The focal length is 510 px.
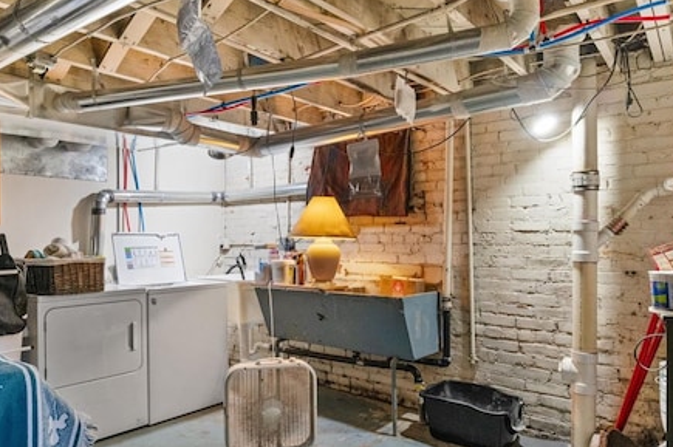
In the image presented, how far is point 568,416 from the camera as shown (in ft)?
11.4

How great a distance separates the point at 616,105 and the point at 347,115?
1794mm

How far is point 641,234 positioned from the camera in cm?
322

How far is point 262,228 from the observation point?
5.12 metres

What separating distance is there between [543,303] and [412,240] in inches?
41.4

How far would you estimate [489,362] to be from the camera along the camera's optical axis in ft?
12.4

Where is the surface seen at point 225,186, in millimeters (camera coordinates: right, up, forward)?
(-1230, 405, 5493)

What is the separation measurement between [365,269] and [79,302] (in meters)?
2.26

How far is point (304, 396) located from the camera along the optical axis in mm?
3243

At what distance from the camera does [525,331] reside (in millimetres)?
3630

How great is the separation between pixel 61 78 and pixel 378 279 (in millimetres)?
2776

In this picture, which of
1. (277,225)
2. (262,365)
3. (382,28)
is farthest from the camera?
(277,225)

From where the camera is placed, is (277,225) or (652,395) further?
(277,225)

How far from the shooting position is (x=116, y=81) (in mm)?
3401

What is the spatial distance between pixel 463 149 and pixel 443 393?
1.79 m

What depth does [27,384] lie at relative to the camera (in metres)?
1.25

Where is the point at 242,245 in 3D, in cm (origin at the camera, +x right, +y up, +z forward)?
(-100, -23, 528)

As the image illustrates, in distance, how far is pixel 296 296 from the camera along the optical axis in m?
3.90

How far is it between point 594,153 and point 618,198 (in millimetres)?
353

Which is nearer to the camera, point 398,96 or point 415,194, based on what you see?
point 398,96

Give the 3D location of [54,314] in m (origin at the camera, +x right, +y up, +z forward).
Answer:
(-1.89, -0.61, 3.23)

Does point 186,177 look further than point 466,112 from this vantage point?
Yes

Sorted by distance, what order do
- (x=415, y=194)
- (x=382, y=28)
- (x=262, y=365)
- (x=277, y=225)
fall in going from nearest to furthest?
1. (x=382, y=28)
2. (x=262, y=365)
3. (x=415, y=194)
4. (x=277, y=225)
